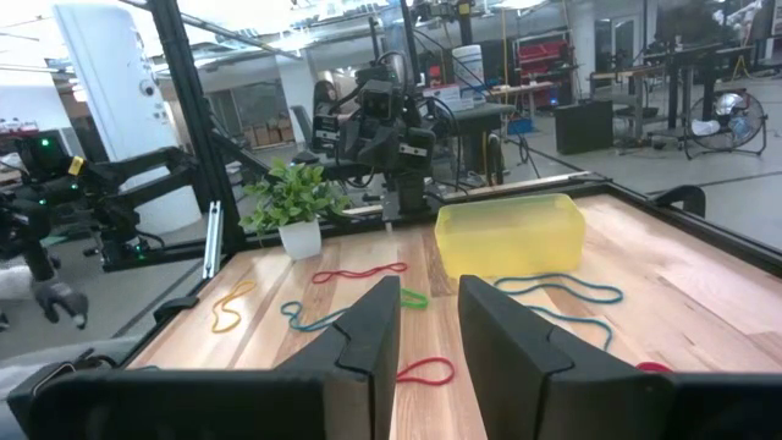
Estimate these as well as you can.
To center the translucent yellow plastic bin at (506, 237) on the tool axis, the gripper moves 13 cm right and 13 cm down.
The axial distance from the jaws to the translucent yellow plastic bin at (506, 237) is 36 cm.
